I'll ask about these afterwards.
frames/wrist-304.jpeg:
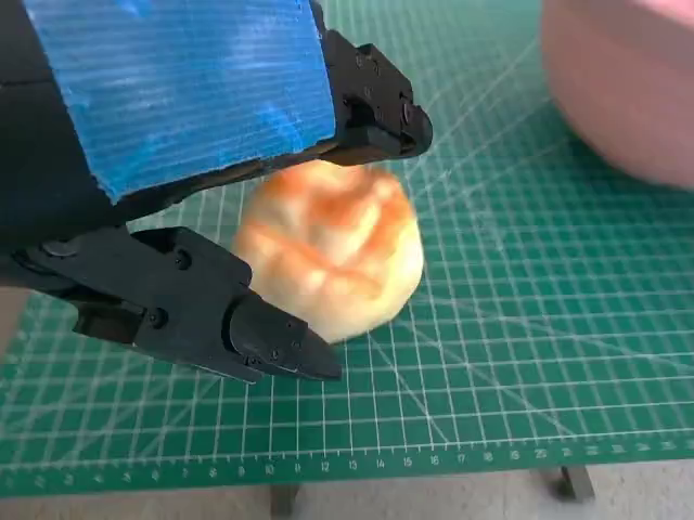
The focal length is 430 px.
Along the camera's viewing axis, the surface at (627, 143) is 18.4 centimeters out.
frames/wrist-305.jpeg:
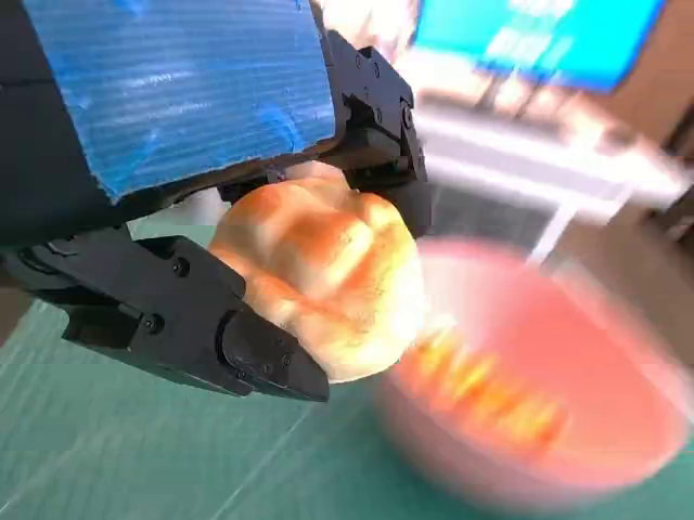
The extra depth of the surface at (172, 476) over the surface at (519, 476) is 3.1 centimeters.
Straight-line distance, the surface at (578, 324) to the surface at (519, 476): 14.9 centimeters.
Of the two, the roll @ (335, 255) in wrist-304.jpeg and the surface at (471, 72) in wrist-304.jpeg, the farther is the surface at (471, 72) in wrist-304.jpeg.
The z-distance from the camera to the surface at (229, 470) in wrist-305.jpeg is 24.9 centimeters.
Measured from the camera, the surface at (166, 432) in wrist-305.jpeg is 25.9 centimeters away.
